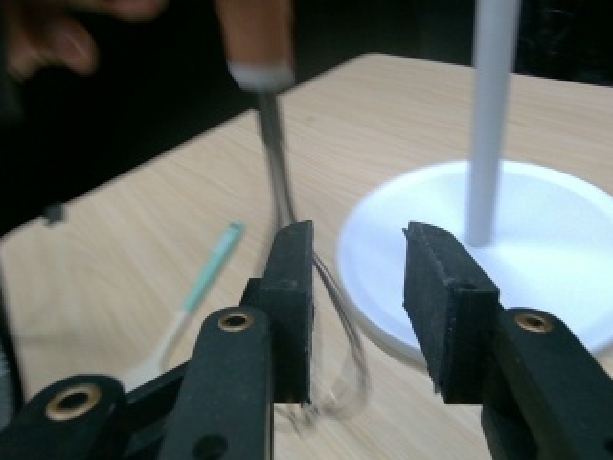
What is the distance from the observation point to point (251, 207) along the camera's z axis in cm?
41.3

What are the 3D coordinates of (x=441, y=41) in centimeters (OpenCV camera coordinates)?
(49.8, -69.6, 150.5)

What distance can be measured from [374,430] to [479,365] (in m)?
0.17

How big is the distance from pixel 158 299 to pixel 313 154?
9.04 inches

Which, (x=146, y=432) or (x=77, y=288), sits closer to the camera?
(x=146, y=432)

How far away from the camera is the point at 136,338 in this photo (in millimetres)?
314

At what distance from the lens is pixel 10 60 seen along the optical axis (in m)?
0.18

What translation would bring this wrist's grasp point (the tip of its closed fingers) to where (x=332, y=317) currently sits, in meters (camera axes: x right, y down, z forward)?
(0.004, 0.053, 0.174)

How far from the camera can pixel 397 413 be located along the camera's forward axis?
0.23m

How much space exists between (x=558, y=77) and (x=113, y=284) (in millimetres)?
1989

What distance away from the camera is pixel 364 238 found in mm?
324

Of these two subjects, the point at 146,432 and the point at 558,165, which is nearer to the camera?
the point at 146,432

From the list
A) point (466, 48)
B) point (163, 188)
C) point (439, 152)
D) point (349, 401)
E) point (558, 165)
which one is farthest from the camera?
point (466, 48)

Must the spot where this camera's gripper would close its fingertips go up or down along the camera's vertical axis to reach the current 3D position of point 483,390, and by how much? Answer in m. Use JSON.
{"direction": "down", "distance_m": 0.023}

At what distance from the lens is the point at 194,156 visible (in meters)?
0.54

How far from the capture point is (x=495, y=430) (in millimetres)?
67

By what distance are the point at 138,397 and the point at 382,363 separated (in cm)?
20.7

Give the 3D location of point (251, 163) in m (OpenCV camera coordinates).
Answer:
(-0.062, -0.076, 0.483)

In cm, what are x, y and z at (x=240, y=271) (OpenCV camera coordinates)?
(-5.4, 3.4, 34.5)

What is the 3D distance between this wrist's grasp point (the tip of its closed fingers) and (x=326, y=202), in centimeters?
28.2

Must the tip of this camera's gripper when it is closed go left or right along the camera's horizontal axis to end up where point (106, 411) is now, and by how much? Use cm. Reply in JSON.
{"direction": "left", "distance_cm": 4.1}

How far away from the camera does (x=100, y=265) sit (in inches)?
15.66

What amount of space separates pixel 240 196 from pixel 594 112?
14.63 inches

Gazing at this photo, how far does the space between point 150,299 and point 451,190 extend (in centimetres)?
26.4

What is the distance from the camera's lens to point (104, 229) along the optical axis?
0.45 metres

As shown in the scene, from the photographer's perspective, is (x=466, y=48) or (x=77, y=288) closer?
(x=77, y=288)

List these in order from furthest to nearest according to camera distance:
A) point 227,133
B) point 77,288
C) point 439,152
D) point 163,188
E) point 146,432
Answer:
1. point 227,133
2. point 163,188
3. point 439,152
4. point 77,288
5. point 146,432
